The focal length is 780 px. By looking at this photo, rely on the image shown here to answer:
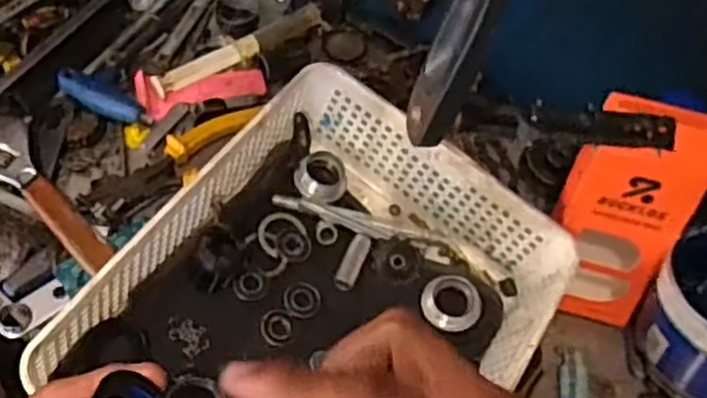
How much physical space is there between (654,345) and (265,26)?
1.437 ft

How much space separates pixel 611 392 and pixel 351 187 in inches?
9.91

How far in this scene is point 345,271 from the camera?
60.8cm

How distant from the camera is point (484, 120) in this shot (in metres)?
0.383

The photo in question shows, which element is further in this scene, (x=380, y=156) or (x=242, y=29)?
(x=242, y=29)

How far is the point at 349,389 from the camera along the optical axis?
0.870 feet

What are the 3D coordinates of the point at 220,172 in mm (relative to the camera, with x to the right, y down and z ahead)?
(-97, -20, 555)

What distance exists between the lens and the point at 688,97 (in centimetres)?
60.3

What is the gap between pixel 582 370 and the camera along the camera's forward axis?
61.9cm

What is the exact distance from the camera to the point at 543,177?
0.692 metres

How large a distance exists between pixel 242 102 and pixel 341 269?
19.3 centimetres

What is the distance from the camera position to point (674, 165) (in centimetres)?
55.0

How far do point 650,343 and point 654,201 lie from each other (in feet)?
0.354

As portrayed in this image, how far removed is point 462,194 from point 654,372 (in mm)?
189

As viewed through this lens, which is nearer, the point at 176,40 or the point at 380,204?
the point at 380,204

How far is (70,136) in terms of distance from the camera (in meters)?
0.669

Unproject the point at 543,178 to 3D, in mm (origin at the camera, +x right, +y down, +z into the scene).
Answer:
(158, -19, 692)

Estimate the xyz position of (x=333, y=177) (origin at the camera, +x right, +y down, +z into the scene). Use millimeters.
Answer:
(-19, -19, 653)

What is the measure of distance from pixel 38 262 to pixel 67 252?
24 millimetres

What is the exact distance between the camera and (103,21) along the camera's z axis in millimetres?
737

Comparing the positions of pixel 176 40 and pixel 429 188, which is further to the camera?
pixel 176 40
